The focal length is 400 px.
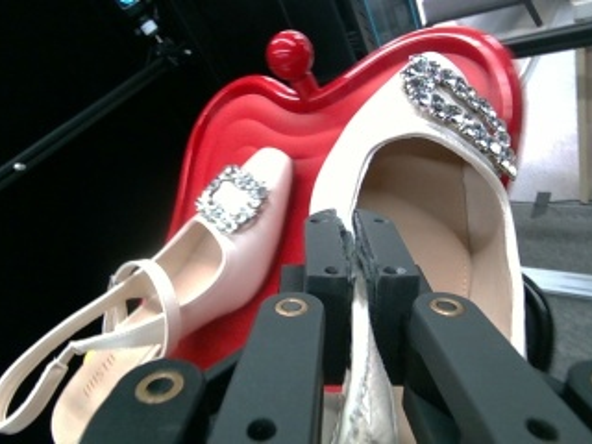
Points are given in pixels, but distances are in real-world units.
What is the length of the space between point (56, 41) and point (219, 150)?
3.191 ft

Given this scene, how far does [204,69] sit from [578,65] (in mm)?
1124

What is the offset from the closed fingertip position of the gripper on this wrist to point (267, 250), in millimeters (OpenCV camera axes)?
(-31, 12, 145)

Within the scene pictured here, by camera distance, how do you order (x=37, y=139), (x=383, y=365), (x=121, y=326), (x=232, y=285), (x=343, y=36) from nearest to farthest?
(x=383, y=365) → (x=232, y=285) → (x=121, y=326) → (x=37, y=139) → (x=343, y=36)

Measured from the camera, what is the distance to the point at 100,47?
1131mm

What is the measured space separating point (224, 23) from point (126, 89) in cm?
36.1

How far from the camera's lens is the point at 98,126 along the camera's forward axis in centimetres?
113.5

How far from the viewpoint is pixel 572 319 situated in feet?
3.769

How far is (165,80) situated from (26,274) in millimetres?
678

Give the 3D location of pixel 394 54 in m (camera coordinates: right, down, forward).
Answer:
(0.066, -0.112, 0.265)

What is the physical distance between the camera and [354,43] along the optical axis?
3.763 ft

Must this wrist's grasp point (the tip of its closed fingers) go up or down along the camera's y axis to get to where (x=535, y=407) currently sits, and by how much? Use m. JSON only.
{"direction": "down", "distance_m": 0.016}

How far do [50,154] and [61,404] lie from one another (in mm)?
966

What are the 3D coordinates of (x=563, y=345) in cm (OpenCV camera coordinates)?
(76.4, 35.2, 111.1)

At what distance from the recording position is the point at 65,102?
3.532 ft

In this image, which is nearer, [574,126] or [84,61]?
[84,61]

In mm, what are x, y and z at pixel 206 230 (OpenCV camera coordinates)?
(-66, 6, 303)

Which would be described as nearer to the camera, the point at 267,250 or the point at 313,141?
the point at 267,250

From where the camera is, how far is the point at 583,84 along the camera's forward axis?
115.6cm

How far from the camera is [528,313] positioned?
0.334 meters

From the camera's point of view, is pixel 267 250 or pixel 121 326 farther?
pixel 121 326

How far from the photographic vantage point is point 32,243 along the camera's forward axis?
1055 millimetres

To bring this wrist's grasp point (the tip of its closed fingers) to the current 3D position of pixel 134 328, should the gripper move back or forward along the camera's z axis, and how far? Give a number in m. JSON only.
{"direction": "forward", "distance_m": 0.123}

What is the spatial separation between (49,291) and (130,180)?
37.5cm

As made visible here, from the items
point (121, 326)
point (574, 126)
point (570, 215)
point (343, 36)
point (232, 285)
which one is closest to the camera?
point (232, 285)

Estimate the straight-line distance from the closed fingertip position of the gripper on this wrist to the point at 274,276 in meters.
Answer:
0.165

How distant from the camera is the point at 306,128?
0.293 metres
